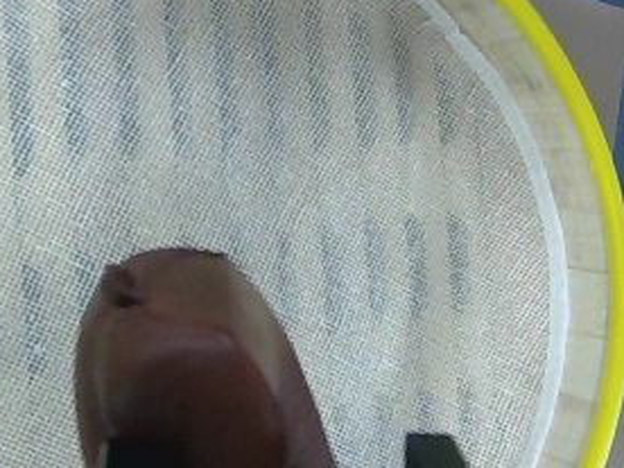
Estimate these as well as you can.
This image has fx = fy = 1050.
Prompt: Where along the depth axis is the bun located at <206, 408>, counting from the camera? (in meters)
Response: It's 0.150 m away.

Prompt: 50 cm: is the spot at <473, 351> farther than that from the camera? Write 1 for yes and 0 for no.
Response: 0

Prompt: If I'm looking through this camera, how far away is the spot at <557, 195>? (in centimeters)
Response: Around 30.9 cm.

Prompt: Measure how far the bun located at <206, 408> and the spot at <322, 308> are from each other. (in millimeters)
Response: approx 141 mm

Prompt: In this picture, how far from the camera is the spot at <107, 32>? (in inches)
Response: The depth is 10.0 in.

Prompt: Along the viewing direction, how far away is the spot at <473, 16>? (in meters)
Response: I'd say 0.291 m.

